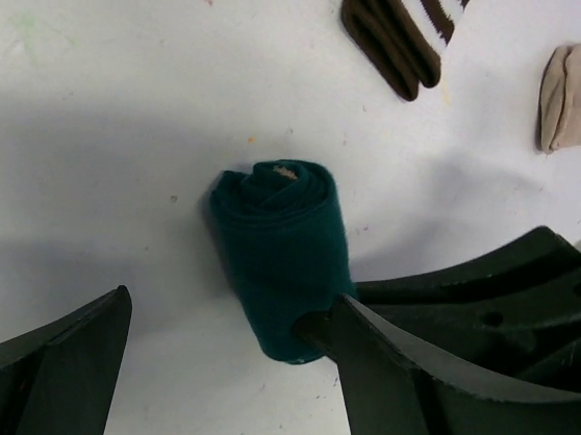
Is the brown sock seen at 404,35 left or right of the robot hand? right
Along the approach vector, what's the offset from the TCP to the brown sock seen at 404,35, in cm? Just the number. 12.4
How far should you strafe to line up with the beige sock seen at 561,85, in cm? right 23.4
Checking: how far is the beige sock seen at 561,85 from my camera right now, in cm? Just the number. 29.6
